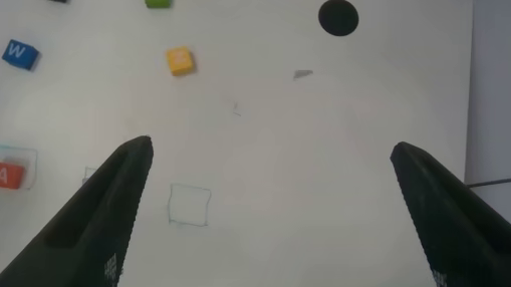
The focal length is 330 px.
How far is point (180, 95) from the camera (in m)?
0.44
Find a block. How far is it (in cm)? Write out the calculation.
Pixel: (6, 174)
Edge pixels: (3, 187), (8, 163)
Apparent size = sqrt((8 - 3)**2 + (187 - 163)**2) = 25 px
True size ~ 2.9 cm
Depth = focal length * true size / apparent size = 330 * 2.9 / 25 = 38.3 cm
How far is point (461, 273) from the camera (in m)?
0.08
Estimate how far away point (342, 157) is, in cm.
43.7
